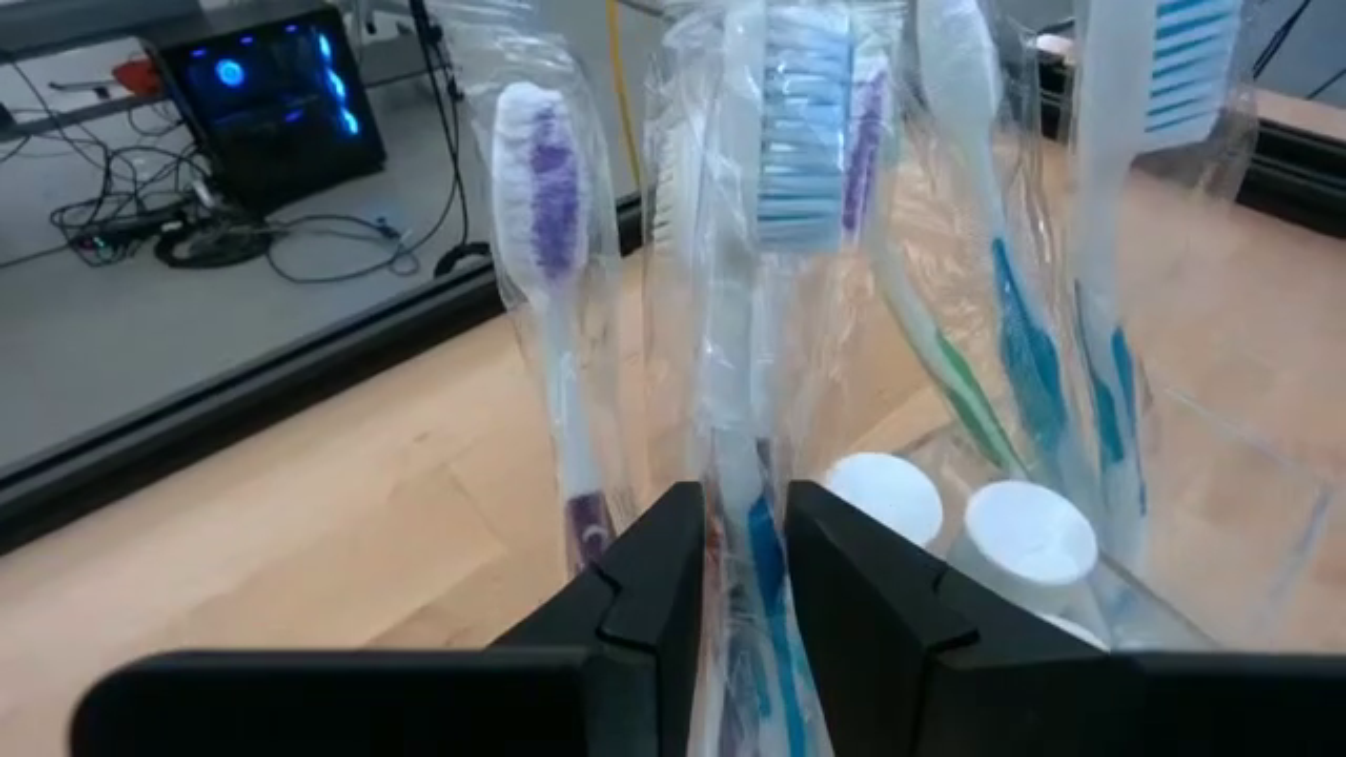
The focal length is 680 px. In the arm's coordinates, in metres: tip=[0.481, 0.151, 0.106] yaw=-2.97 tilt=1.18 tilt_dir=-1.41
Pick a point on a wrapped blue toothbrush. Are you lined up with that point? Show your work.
Wrapped blue toothbrush: at (783, 156)
Spot straight below the gripper: (741, 504)
Error right in the picture ~ 0.006 m
Error up in the picture ~ 0.034 m
Picture right, in the arm's axes = (cos(yaw), sin(yaw)) = (cos(-2.97), sin(-2.97)) = (-0.985, -0.171)
Picture up, in the arm's axes = (-sin(yaw), cos(yaw)) = (0.171, -0.985)
Move = error right * picture right + error up * picture up = 0.006 * (-0.985, -0.171) + 0.034 * (0.171, -0.985) = (0.000, -0.035) m
Goal = tip + move = (0.481, 0.151) + (0.000, -0.035) = (0.481, 0.116) m
Length of the move = sqrt(0.000**2 + (-0.035)**2) = 0.035 m
Lined up (within 0.02 m)? 0.035 >= 0.02, so no
